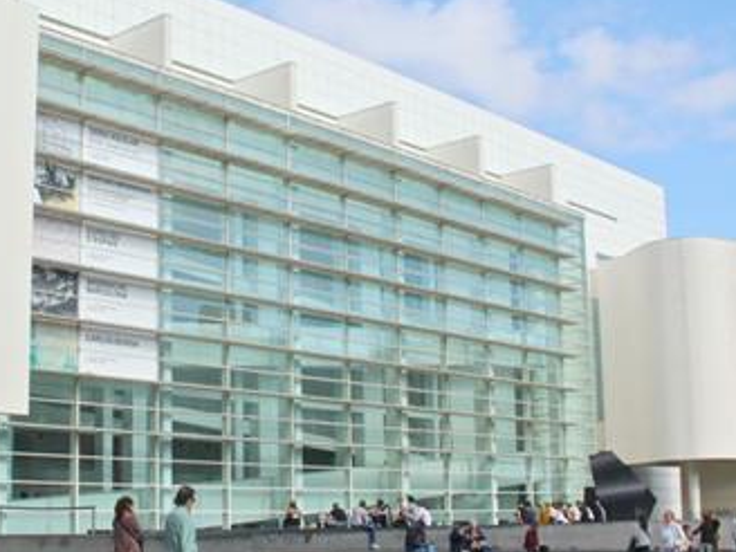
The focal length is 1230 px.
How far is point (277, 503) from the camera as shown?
4126 centimetres

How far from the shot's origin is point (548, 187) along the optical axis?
57894mm

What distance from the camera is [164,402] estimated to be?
37.9 metres

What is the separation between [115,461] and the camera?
3595 centimetres

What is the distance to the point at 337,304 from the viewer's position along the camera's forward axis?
147 ft

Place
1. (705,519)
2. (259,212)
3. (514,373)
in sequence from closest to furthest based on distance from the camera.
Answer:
(705,519)
(259,212)
(514,373)

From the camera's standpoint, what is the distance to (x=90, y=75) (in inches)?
1439

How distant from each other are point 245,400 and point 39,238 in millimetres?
9736

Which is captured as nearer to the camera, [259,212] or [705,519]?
[705,519]

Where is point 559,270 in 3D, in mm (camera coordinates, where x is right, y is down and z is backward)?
(8740, -220, -58070)

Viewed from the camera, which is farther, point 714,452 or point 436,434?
point 714,452

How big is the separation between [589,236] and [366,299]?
24285mm

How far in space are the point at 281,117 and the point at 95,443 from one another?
46.0ft

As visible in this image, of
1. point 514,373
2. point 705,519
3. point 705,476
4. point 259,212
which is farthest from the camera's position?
point 705,476

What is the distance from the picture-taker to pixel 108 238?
36.5 metres

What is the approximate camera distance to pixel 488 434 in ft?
170

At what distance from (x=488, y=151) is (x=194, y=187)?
25.5 m

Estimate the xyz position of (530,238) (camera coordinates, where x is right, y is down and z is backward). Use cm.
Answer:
(717, -162, -5616)

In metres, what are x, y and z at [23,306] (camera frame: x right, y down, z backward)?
(-8.72, 0.75, -30.43)

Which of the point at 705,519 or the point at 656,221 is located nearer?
the point at 705,519

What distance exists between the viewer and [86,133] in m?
36.3

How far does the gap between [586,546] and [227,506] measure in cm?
1340

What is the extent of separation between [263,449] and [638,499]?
1990 centimetres
